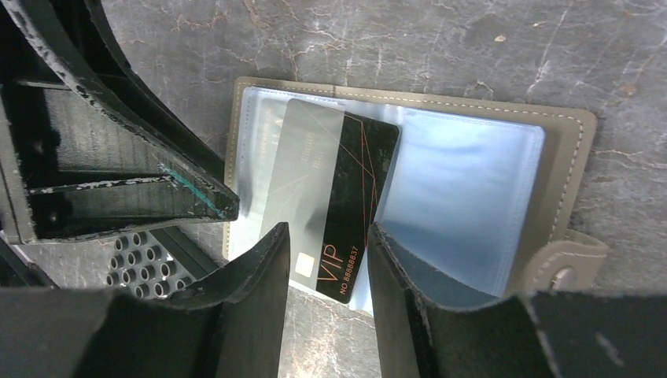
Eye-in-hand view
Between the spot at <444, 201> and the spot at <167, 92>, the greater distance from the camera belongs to the spot at <167, 92>.
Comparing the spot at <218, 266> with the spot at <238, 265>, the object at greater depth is the spot at <218, 266>.
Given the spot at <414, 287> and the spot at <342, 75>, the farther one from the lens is the spot at <342, 75>.
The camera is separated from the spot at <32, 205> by 12.7 cm.
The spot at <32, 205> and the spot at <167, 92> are 11.7 cm apart.
